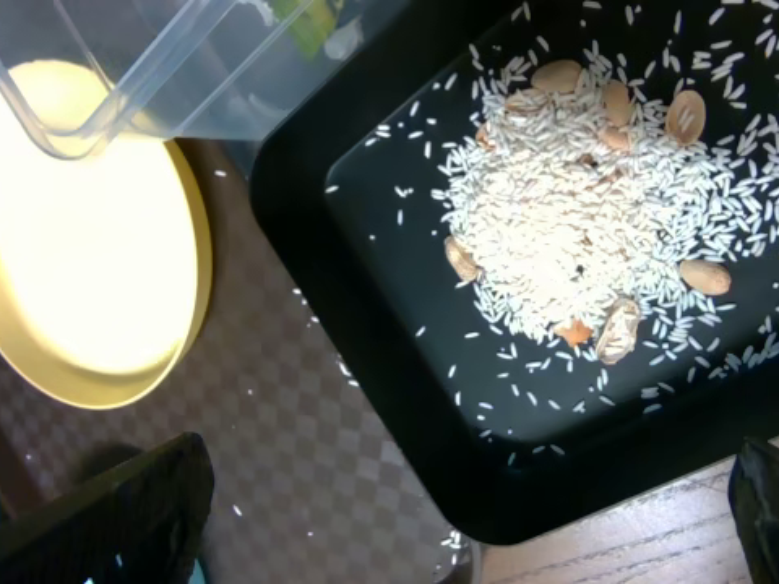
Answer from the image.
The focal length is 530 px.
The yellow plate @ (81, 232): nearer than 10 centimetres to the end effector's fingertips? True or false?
false
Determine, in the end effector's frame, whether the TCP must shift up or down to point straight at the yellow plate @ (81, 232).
down
